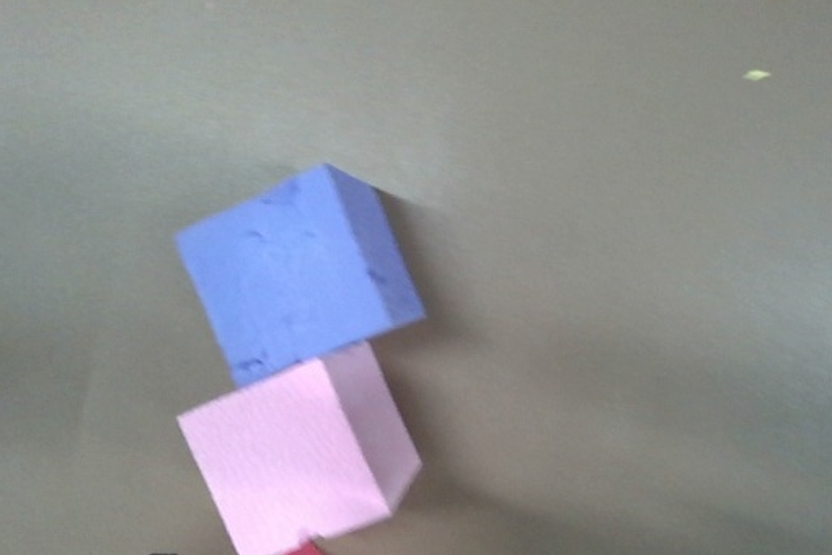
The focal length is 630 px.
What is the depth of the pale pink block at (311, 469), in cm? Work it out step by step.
Physical span ≈ 6.0 cm
Endpoints: (272, 377), (339, 534)
Apparent span = √((339 - 272)² + (534 - 377)²) = 171 px
Distance from the camera = focal length · physical span / apparent span = 630 · 6.0 / 171 = 22.1 cm
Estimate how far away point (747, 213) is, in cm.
23.7
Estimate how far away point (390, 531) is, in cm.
28.4
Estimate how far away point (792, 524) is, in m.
0.250
